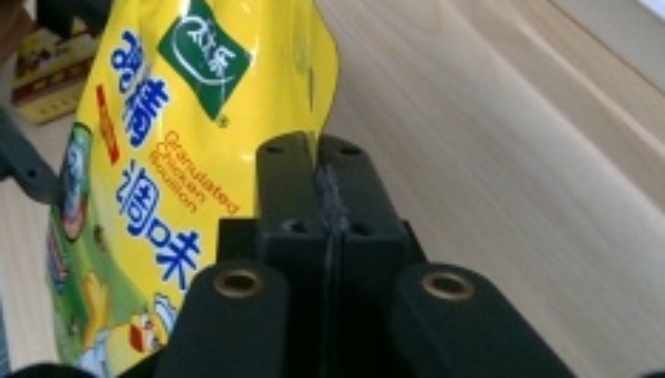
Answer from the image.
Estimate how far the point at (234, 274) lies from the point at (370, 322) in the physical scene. 2.0 cm
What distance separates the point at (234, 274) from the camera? 7.4 cm
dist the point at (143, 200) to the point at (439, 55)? 15.7 cm
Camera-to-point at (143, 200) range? 15.6 cm
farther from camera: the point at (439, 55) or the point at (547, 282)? the point at (439, 55)
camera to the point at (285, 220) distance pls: 8.4 cm
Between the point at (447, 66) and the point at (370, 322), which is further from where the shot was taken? the point at (447, 66)
